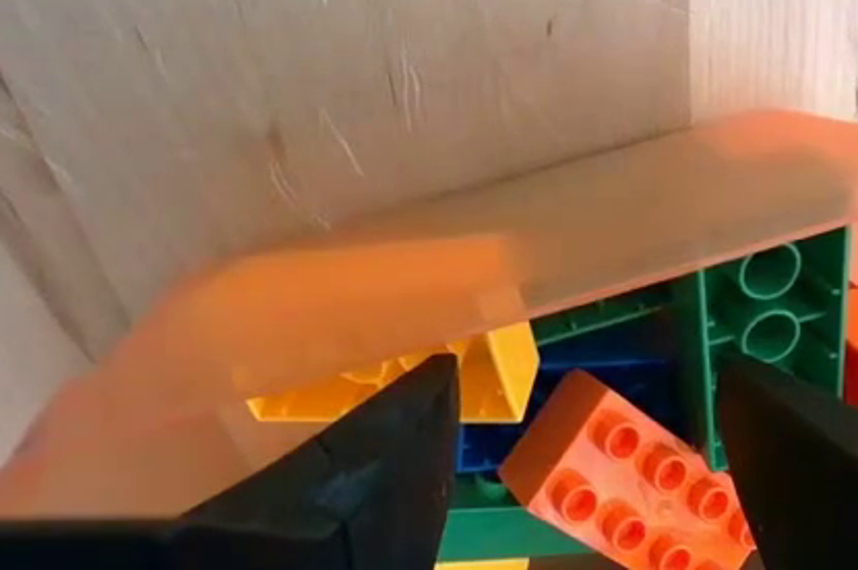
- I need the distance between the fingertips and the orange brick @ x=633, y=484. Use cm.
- Around 5.2 cm
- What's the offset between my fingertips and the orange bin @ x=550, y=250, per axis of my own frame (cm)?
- Left by 0.7 cm, up by 2.1 cm and forward by 1.4 cm
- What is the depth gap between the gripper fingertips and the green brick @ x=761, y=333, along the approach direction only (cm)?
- Around 3.6 cm
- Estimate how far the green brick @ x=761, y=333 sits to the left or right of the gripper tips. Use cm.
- Right by 3.9 cm
